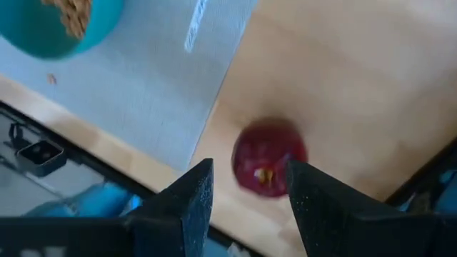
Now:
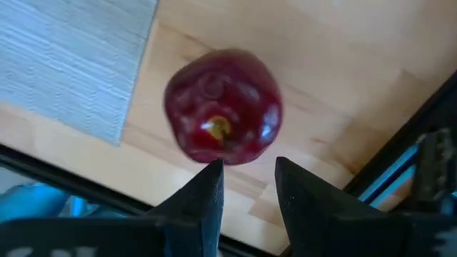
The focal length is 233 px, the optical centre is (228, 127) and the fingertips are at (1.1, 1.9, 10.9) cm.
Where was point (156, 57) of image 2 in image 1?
[216, 121]
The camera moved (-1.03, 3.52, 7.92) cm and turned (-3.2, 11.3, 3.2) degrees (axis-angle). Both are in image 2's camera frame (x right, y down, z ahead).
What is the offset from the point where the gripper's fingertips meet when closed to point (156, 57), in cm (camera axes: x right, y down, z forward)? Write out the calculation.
Same point in image 1: (216, 121)
Lens distortion: small
Corrected for the turn = (216, 121) rotated by (3.2, -11.3, -3.2) degrees = (168, 110)
Shift in y = 110 - 57 = 53 px
Pixels from centre = 110 - 127 = -17 px
Depth = (focal length * move down - pixels from centre * move ahead) / shift = (233 * 3.52 - (-17) * 7.92) / 53 = (820.16 - (-134.64)) / 53 = 954.8 / 53 = 18.0 cm
Right of the camera = (x - centre x) * depth / focal length = (156 - 228) * 18.0 / 233 = -5.6 cm
Down from the camera = (y - centre y) * depth / focal length = (57 - 127) * 18.0 / 233 = -5.4 cm
From the fingertips = (right, down, depth) - fingertips = (-5.6, -5.4, 18.0) - (1.1, 1.9, 10.9) = (-6.7, -7.3, 7.1) cm
Between the fingers? no
